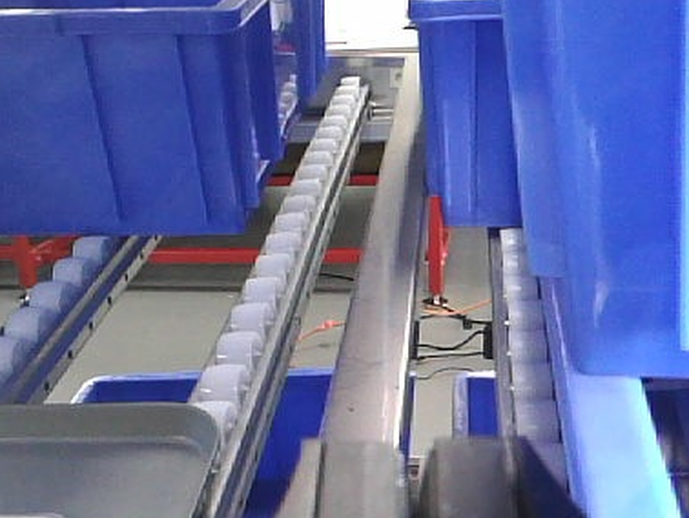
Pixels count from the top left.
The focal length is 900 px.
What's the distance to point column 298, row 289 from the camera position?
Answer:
70.1 cm
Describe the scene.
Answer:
Blue plastic bins sit at the upper left and right, near sloping metal tracks lined with pale rollers. A grey tray is at the lower left, and more blue bins are visible below. Red metal framing and some dark cables can be seen near the grey floor.
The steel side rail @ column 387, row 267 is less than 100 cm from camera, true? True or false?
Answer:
true
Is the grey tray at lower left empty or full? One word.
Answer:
Empty
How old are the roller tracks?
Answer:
I can't tell the age of the roller tracks from the photo.
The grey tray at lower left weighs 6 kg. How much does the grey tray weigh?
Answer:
The grey tray weighs 6 kg.
